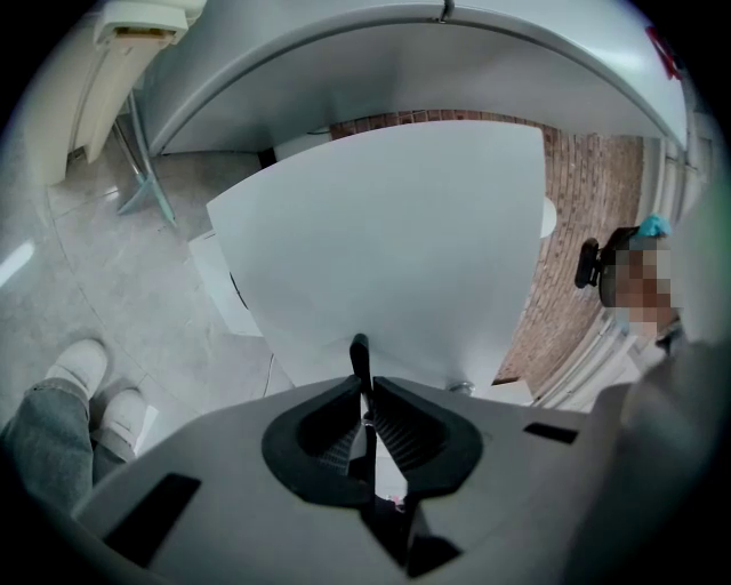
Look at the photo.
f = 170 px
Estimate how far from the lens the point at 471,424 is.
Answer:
4.7 cm
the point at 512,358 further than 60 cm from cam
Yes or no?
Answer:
Yes
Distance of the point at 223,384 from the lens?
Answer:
41.4 cm
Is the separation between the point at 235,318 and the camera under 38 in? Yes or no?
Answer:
Yes
